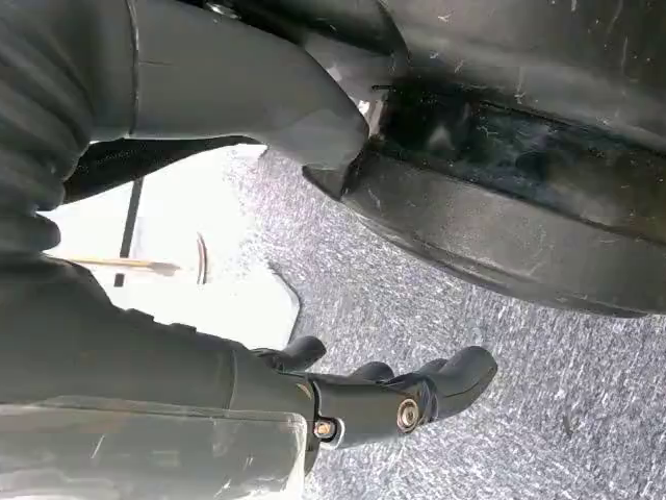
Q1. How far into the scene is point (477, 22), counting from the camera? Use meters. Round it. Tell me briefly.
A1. It's 0.07 m away.

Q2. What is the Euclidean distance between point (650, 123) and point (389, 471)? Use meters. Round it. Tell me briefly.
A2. 0.70 m

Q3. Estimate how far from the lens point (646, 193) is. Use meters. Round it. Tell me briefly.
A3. It's roughly 0.08 m from the lens.

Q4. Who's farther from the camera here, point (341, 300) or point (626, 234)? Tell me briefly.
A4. Point (341, 300) is further.

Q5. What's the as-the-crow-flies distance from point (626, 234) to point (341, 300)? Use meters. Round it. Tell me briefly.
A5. The distance is about 0.77 m.

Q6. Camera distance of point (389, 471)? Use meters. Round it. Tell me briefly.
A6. Estimated at 0.68 m.

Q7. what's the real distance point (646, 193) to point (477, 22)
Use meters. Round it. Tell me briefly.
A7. I get 0.05 m.

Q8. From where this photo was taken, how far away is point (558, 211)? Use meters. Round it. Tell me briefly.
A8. Roughly 0.08 m.

